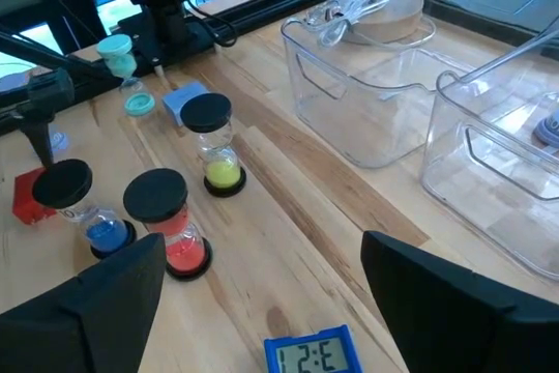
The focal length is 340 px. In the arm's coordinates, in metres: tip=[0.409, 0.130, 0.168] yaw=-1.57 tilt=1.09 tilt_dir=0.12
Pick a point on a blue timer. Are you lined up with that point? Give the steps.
Blue timer: at (320, 352)
Going straight down, the gripper lands at: (308, 371)
Gap right in the image ~ 0.010 m
Gap up in the image ~ 0.009 m
Image right, in the arm's axes = (cos(yaw), sin(yaw)) = (cos(-1.57), sin(-1.57)) = (0.001, -1.000)
Image up, in the arm's axes = (-sin(yaw), cos(yaw)) = (1.000, 0.001)
Move = gap right * image right + gap up * image up = 0.010 * (0.001, -1.000) + 0.009 * (1.000, 0.001) = (0.009, -0.010) m
Goal = tip + move = (0.409, 0.130) + (0.009, -0.010) = (0.418, 0.120) m
Length of the move = sqrt(0.009**2 + (-0.010)**2) = 0.013 m
Lined up (within 0.02 m)? 0.013 < 0.02, so yes
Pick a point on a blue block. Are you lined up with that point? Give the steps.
Blue block: at (177, 97)
Going straight down, the gripper lands at: (308, 371)
Gap right in the image ~ -0.128 m
Gap up in the image ~ 0.323 m
Image right, in the arm's axes = (cos(yaw), sin(yaw)) = (cos(-1.57), sin(-1.57)) = (0.001, -1.000)
Image up, in the arm's axes = (-sin(yaw), cos(yaw)) = (1.000, 0.001)
Move = gap right * image right + gap up * image up = -0.128 * (0.001, -1.000) + 0.323 * (1.000, 0.001) = (0.323, 0.128) m
Goal = tip + move = (0.409, 0.130) + (0.323, 0.128) = (0.732, 0.258) m
Length of the move = sqrt(0.323**2 + 0.128**2) = 0.347 m
Lined up (within 0.02 m)? 0.347 >= 0.02, so no
